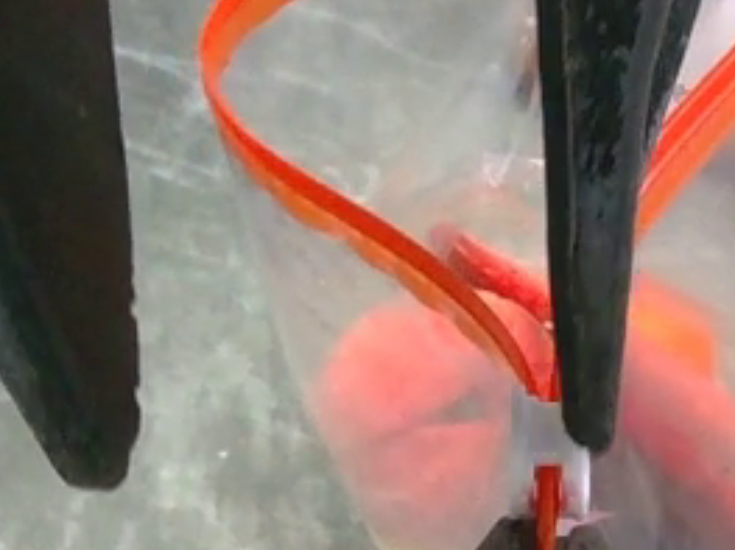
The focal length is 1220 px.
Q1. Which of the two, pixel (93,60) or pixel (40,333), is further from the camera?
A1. pixel (93,60)

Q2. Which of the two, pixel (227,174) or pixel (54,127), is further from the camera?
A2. pixel (227,174)

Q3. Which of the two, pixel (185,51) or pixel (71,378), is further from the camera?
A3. pixel (185,51)

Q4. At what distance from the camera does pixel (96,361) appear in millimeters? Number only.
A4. 126

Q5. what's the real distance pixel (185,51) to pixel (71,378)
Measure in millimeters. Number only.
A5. 446

